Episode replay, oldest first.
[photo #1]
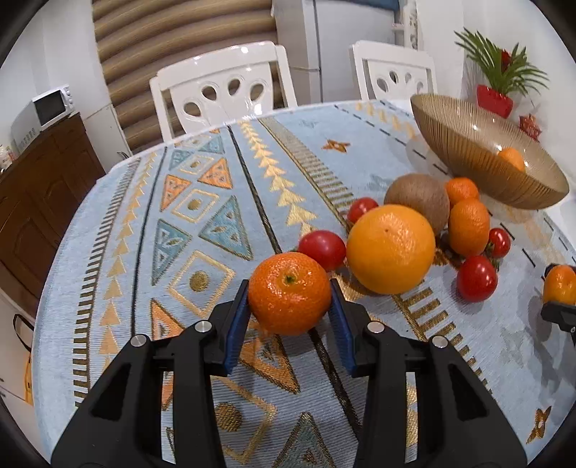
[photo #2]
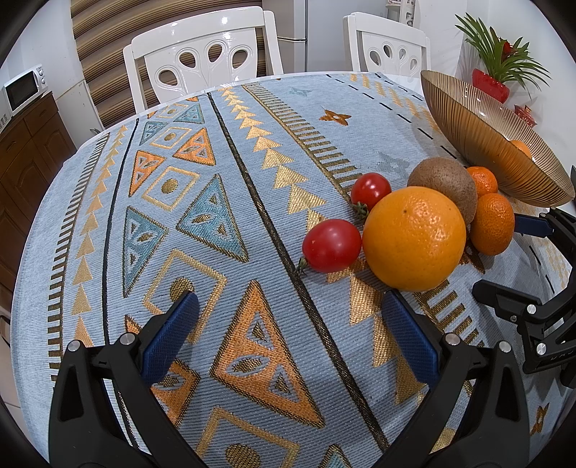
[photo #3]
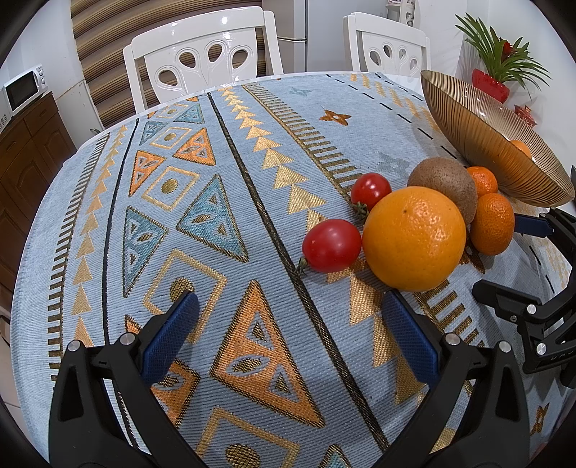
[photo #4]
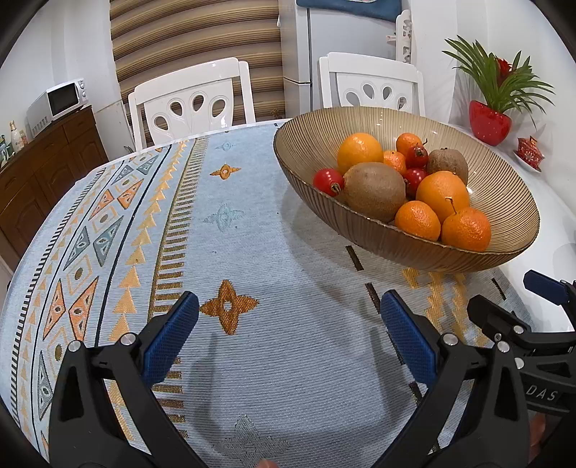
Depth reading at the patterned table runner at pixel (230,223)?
21.5 cm
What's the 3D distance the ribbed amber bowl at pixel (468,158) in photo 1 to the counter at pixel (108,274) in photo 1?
37.2 cm
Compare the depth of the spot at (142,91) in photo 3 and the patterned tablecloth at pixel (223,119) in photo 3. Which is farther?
the spot at (142,91) in photo 3
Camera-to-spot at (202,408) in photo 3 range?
7.9 cm
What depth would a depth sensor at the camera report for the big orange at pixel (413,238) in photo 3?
8.6 cm
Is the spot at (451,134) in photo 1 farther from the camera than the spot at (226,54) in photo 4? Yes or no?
no
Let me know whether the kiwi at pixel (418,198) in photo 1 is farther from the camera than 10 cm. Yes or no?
yes
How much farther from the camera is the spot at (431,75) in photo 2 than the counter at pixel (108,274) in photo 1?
4.3 cm
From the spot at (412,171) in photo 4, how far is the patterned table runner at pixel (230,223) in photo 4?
20.4 cm
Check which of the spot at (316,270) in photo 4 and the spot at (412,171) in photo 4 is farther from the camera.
the spot at (412,171) in photo 4
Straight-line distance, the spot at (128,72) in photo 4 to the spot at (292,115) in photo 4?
134.7 cm
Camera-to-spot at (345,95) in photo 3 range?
28.6 cm
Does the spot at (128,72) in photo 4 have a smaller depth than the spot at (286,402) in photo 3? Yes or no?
no
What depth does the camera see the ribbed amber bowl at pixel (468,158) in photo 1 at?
15.2 cm
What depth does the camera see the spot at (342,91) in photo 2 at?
29.7 cm
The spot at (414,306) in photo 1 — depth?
12.7 cm
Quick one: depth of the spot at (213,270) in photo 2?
12.6 cm
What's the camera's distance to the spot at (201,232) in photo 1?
19.5 cm
